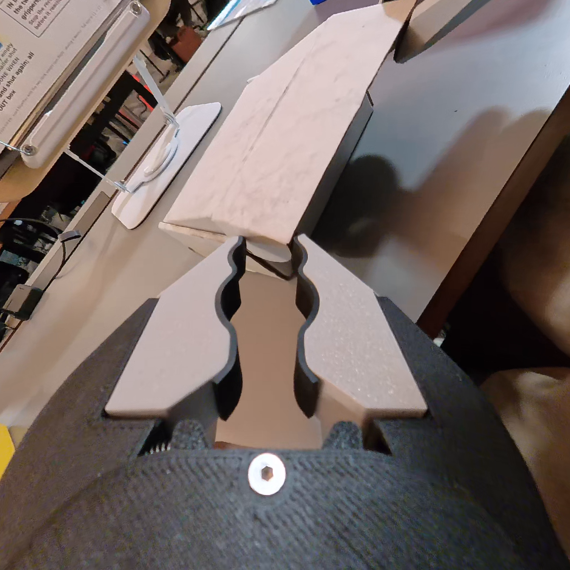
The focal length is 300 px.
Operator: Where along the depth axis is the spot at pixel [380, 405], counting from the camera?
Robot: 68 mm.
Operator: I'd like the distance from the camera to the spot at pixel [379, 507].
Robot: 49 mm.
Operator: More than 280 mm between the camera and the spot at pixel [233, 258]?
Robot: No.
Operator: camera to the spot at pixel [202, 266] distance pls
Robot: 108 mm.
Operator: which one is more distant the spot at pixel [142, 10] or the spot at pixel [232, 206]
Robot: The spot at pixel [142, 10].
